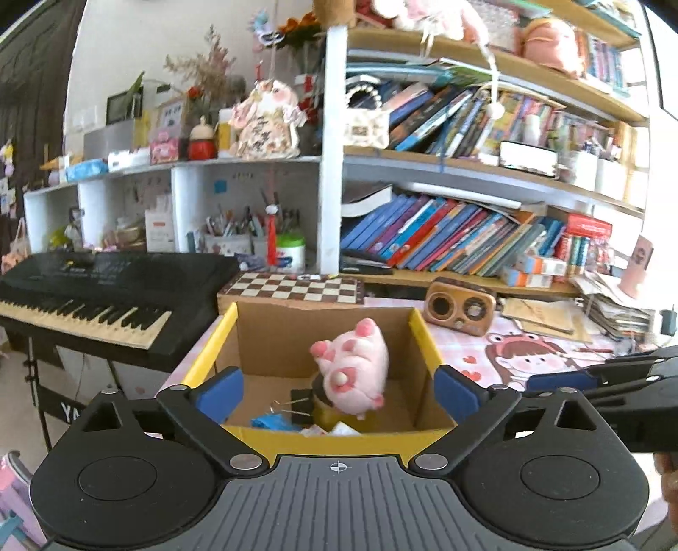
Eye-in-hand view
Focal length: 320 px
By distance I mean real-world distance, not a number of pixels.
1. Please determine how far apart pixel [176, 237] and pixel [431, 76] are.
74.8cm
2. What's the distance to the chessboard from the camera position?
62.3cm
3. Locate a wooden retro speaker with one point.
[459, 306]
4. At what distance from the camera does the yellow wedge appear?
yellow wedge not visible
